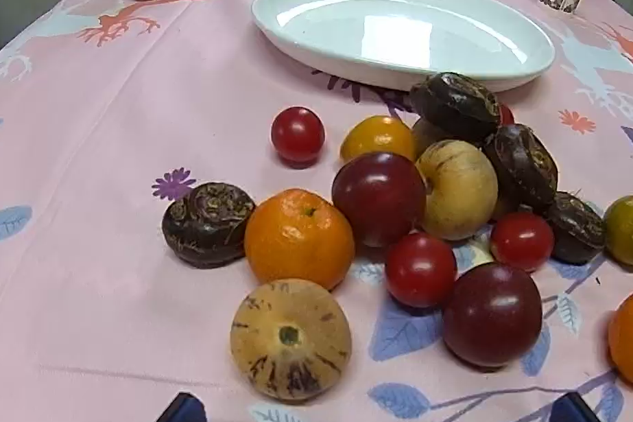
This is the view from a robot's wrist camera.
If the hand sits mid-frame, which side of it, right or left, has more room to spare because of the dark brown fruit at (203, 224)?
right

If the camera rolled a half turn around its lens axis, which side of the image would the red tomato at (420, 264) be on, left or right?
left

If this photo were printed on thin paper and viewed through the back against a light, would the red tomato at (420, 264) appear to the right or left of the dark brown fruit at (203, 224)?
left

